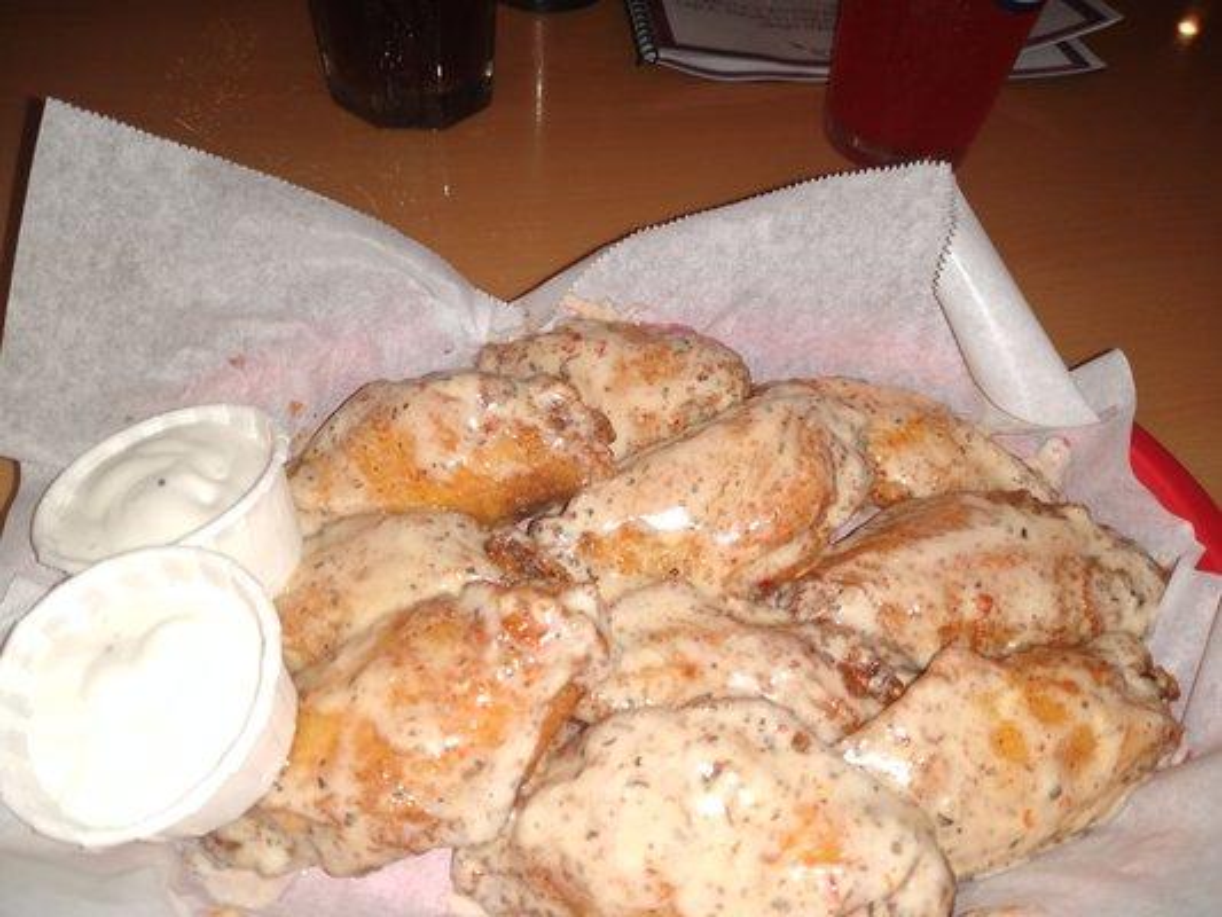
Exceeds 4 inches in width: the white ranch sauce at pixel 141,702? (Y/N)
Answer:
N.
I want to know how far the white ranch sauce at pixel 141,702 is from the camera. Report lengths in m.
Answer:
0.349 metres.
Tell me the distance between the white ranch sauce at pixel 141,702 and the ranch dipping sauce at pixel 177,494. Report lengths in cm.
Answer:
It's about 5.6 centimetres.
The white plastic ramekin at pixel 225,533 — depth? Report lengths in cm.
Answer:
Estimated at 37.4 centimetres.
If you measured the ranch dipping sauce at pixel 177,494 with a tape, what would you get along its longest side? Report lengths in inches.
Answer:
I make the ranch dipping sauce at pixel 177,494 about 2.4 inches.
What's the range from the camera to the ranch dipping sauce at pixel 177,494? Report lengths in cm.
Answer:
Roughly 38.3 centimetres from the viewpoint.
